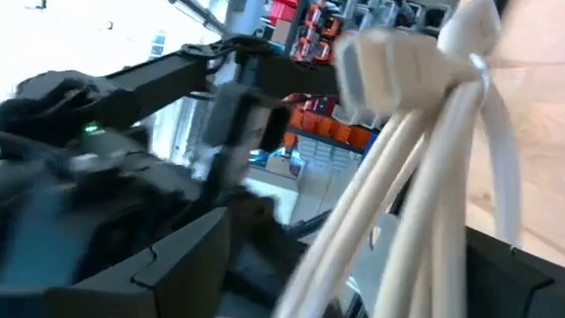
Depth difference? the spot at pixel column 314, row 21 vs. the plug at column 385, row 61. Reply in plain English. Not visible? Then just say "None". Compared with the plug at column 385, row 61, the spot at pixel column 314, row 21 is farther from the lens by 201.5 cm.
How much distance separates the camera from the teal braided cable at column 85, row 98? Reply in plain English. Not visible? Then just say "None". None
